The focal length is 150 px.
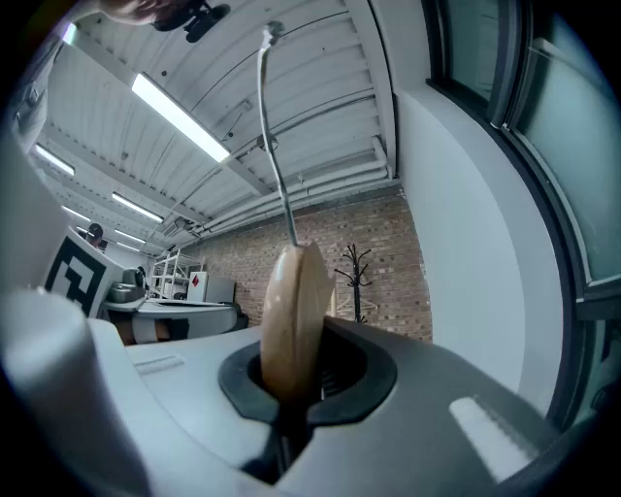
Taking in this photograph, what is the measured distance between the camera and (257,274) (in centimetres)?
204.6

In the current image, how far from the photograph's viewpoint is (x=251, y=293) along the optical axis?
197.9 centimetres

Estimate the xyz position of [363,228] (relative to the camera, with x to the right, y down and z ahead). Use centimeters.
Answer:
(56.7, -19.1, 160.2)

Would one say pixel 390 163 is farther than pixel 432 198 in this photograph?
Yes

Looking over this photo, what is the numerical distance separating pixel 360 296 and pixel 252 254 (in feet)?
5.557

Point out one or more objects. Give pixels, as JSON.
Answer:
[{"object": "metal hook", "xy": [265, 126]}]

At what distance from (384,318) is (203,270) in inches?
137.07

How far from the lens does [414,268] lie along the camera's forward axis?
4.082 feet

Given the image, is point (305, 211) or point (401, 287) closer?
point (401, 287)

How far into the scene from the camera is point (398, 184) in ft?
5.152

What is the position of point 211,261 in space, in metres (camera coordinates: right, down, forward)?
(-2.164, 0.342, 2.729)

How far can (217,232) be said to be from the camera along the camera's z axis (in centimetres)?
295.0

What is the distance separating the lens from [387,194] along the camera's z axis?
62.80 inches

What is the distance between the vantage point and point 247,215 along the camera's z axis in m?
2.181

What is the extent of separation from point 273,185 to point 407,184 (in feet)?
5.995

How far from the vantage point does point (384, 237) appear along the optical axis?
1468mm

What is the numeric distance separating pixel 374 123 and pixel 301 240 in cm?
160.9

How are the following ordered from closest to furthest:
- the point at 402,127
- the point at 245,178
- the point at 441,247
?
the point at 441,247
the point at 402,127
the point at 245,178
